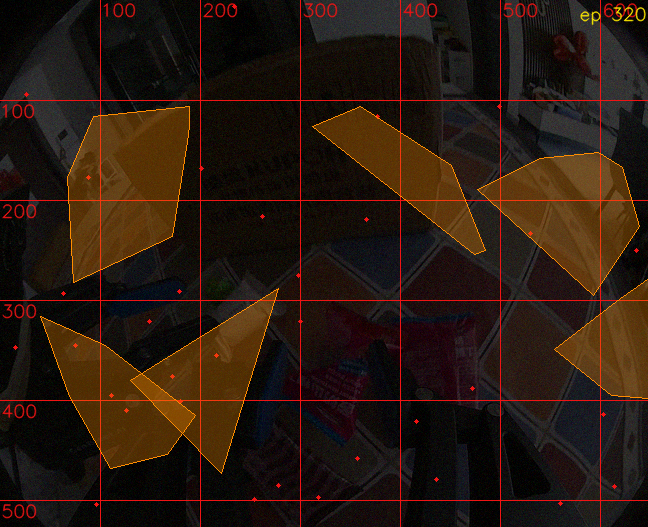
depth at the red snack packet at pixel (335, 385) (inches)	4.8
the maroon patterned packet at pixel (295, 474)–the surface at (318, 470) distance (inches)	0.6
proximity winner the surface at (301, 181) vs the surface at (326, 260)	surface at (301, 181)
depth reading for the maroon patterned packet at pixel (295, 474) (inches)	4.4
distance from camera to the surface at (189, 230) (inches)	7.8
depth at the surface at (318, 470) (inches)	4.5
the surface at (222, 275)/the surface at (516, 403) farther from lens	surface at (222, 275)
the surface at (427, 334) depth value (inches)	5.6
